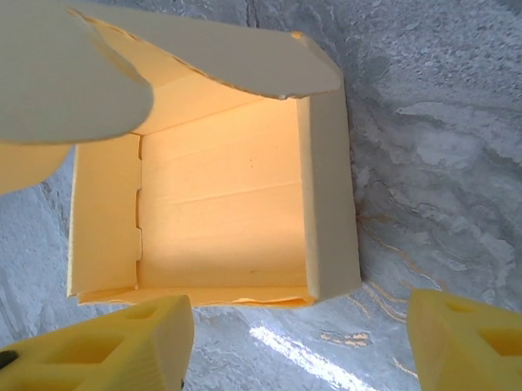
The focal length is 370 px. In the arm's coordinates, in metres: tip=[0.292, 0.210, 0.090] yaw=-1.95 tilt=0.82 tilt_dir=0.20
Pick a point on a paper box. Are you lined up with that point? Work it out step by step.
Paper box: pixel (223, 197)
Where the gripper would land, going straight down: (389, 285)
Error right in the picture ≈ -0.089 m
Error up in the picture ≈ 0.045 m
Picture right, in the arm's axes = (cos(yaw), sin(yaw)) = (cos(-1.95), sin(-1.95)) = (-0.370, -0.929)
Picture up, in the arm's axes = (-sin(yaw), cos(yaw)) = (0.929, -0.370)
Move = error right × picture right + error up × picture up = -0.089 × (-0.370, -0.929) + 0.045 × (0.929, -0.370) = (0.075, 0.066) m
Target = tip + move = (0.292, 0.210) + (0.075, 0.066) = (0.367, 0.276) m
Distance to move = √(0.075² + 0.066²) = 0.100 m
Lined up (within 0.02 m)? 0.100 ≥ 0.02, so no
